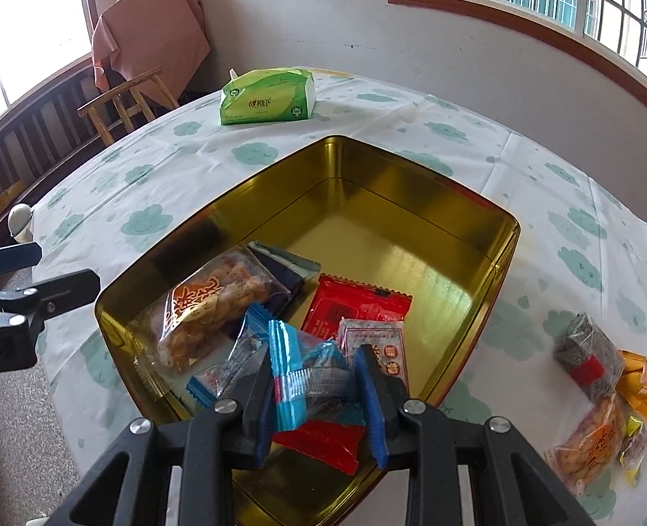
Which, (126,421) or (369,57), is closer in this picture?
(126,421)

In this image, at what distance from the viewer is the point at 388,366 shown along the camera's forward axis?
12.4cm

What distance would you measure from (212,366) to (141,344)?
0.048 m

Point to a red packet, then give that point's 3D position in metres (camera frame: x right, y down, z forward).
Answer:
(357, 308), at (0.020, 0.027, 0.170)

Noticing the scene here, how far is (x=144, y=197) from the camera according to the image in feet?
0.921

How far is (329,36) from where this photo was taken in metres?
1.108

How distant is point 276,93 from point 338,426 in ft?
1.284

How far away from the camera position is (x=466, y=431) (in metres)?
0.064

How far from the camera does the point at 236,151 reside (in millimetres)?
325

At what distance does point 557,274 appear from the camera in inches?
7.82

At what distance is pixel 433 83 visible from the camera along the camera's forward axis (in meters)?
0.963

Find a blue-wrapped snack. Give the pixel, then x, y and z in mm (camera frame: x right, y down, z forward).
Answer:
(305, 373), at (-6, 36, 89)

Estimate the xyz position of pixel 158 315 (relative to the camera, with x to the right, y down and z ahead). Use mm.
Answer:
(-94, 29, 143)

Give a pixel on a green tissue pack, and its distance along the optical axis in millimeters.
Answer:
[268,97], 348 millimeters

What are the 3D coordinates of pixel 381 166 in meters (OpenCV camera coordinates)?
(0.049, -0.081, 0.230)

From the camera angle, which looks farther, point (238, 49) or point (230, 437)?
point (238, 49)

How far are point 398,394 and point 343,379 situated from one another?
0.022m

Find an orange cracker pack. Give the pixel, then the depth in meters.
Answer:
(202, 308), 0.143 meters

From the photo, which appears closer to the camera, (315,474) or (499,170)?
(315,474)

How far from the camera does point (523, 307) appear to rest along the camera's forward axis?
7.12 inches

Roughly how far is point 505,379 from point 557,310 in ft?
0.288
